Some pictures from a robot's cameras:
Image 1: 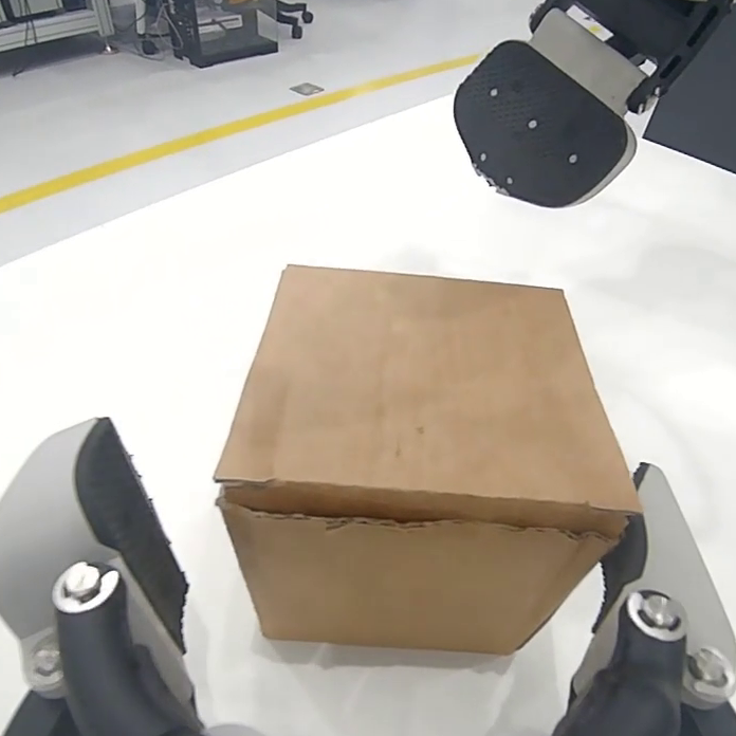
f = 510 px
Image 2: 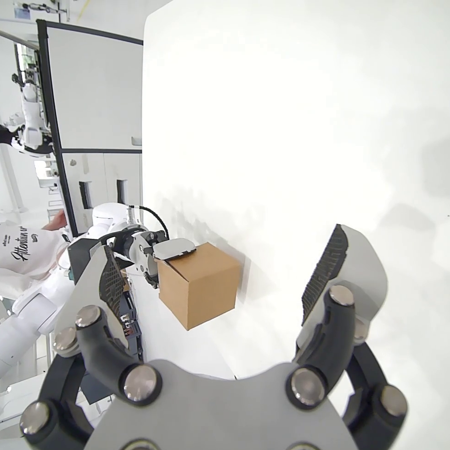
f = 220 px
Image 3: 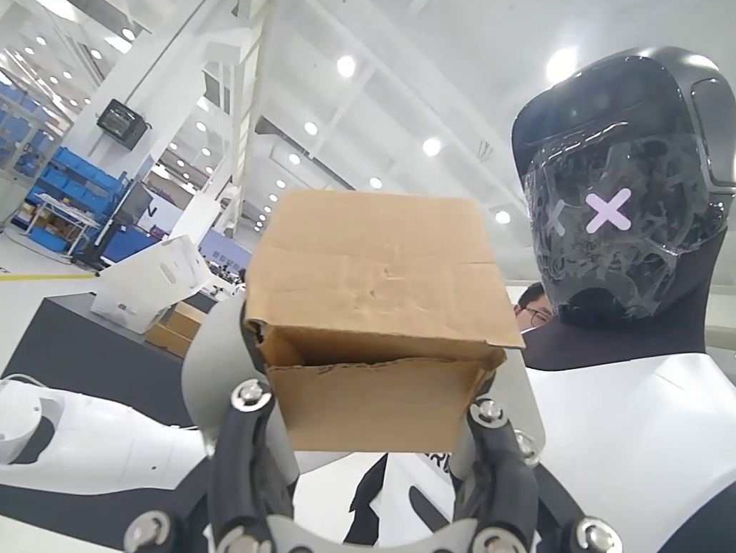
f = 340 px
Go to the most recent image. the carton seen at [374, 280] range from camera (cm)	11
